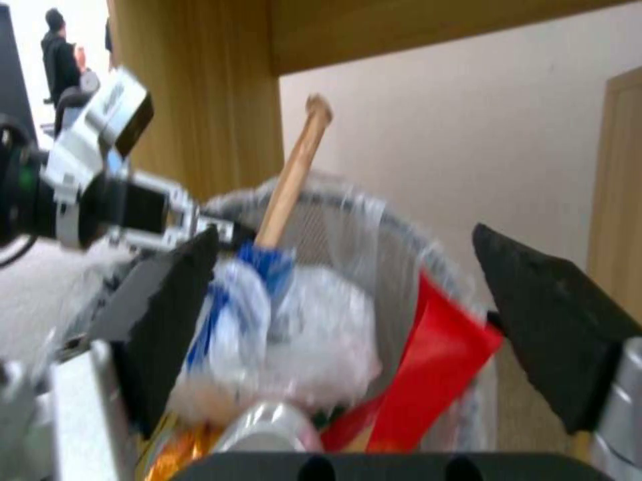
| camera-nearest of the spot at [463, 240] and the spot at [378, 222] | the spot at [378, 222] |
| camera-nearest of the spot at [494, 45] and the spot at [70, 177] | the spot at [70, 177] |
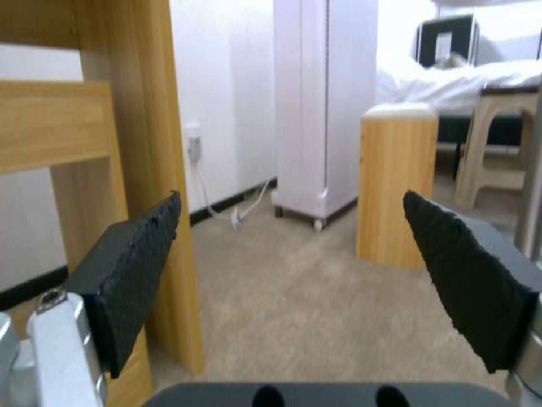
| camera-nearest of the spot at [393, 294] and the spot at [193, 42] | the spot at [393, 294] |
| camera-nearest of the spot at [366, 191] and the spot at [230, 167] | the spot at [366, 191] |
